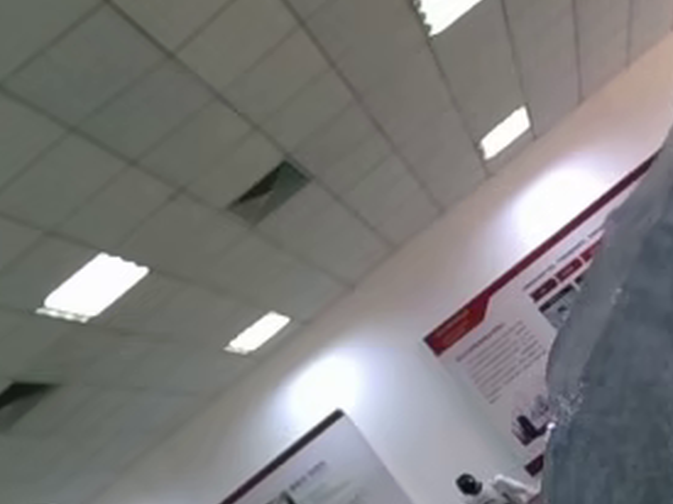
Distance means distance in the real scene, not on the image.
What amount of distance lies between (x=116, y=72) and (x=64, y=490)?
16.661 feet

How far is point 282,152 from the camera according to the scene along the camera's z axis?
611.0 centimetres

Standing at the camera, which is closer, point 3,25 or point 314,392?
point 3,25

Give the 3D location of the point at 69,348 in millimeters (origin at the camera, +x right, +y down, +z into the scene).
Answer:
(-1707, 644, 6602)

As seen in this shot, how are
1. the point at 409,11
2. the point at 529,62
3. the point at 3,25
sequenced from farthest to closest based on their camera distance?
1. the point at 529,62
2. the point at 409,11
3. the point at 3,25

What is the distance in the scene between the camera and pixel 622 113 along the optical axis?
26.767 ft

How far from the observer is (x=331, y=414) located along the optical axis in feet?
27.596

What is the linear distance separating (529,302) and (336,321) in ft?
5.741

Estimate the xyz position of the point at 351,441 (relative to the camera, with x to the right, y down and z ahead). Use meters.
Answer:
(0.131, 1.619, 8.209)

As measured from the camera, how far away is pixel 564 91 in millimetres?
7871

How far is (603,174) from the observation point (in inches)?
318.07

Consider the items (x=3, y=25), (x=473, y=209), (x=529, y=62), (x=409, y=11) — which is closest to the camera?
(x=3, y=25)

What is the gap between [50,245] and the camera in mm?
5511

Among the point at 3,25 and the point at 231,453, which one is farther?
the point at 231,453

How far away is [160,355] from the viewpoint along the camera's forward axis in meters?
7.561

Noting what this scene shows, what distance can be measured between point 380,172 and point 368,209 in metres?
0.469

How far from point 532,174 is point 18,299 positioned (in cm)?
444.2

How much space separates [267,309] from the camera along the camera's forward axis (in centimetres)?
807.5

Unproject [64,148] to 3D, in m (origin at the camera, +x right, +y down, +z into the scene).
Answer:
(-1.262, -0.481, 4.909)

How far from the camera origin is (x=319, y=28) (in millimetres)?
5267

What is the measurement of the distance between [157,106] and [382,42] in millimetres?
1433

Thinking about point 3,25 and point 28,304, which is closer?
point 3,25

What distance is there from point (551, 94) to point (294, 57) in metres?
3.119
